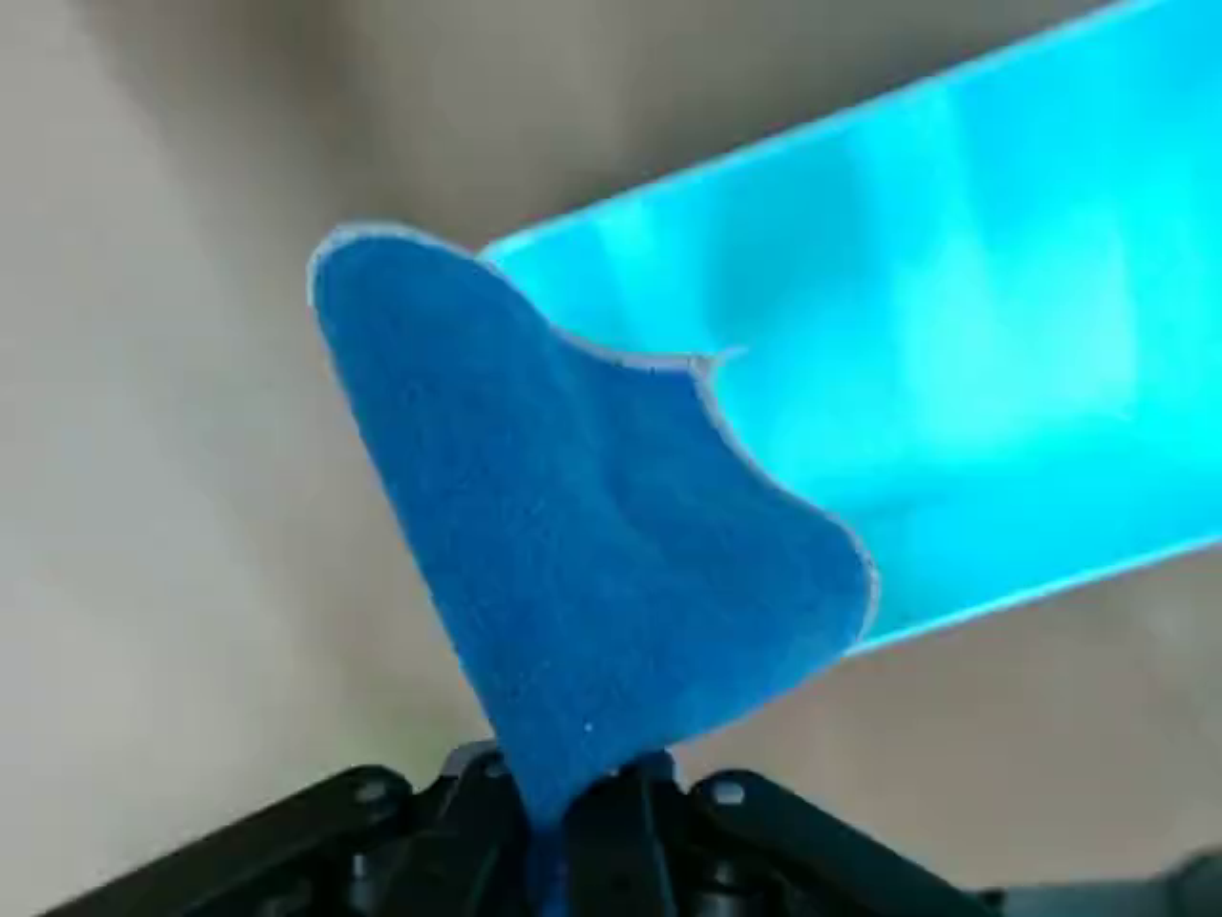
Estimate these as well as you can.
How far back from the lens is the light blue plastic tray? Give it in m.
Looks like 0.401 m.
